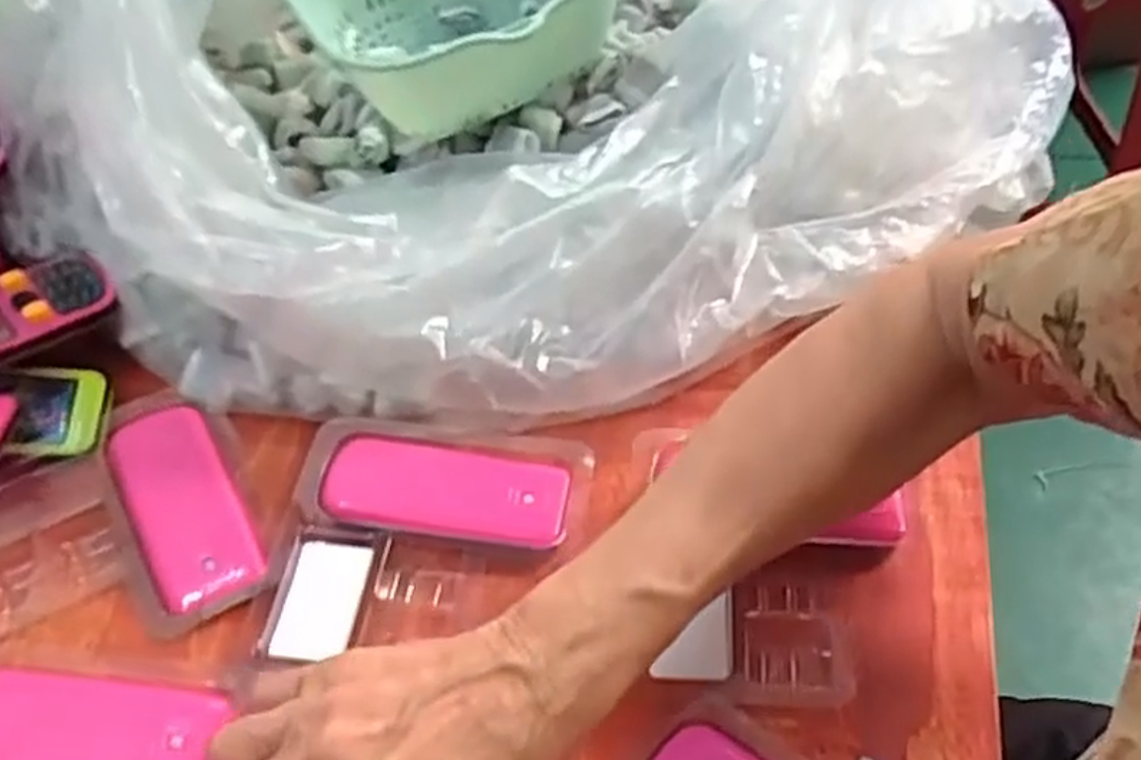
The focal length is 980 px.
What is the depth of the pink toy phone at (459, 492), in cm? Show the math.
Opposite edges: (323, 471), (567, 509)
Physical span parallel to the image plane ~ 10.8 cm
Apparent span = sqrt((567 - 323)**2 + (509 - 471)**2) = 247 px
Depth = focal length * physical span / apparent span = 980 * 10.8 / 247 = 42.9 cm
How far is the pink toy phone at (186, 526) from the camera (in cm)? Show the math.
Opposite edges: (135, 409), (214, 615)
Physical span parallel to the image plane ~ 9.6 cm
Apparent span = sqrt((214 - 135)**2 + (615 - 409)**2) = 221 px
Depth = focal length * physical span / apparent span = 980 * 9.6 / 221 = 42.6 cm
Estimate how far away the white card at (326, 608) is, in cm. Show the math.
Opposite edges: (336, 540), (300, 663)
Physical span parallel to the image plane ~ 5.4 cm
Apparent span = sqrt((336 - 300)**2 + (663 - 540)**2) = 128 px
Depth = focal length * physical span / apparent span = 980 * 5.4 / 128 = 41.3 cm
